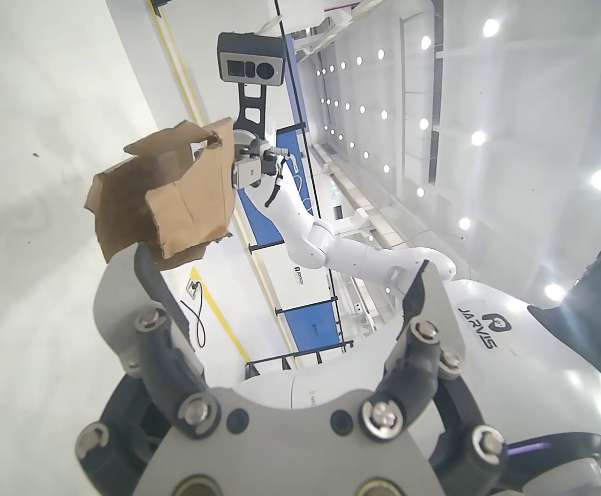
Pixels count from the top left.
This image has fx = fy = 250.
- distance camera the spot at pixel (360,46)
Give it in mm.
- It's 5705 mm away.
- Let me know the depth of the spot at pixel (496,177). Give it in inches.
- It's roughly 146.0 in from the lens.
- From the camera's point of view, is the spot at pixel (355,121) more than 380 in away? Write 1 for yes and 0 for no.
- 0
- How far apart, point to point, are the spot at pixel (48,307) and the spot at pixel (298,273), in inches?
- Roughly 143.8 in.
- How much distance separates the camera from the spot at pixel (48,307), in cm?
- Roughly 23.3 cm.
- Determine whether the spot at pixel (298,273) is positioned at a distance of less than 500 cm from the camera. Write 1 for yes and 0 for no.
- 1
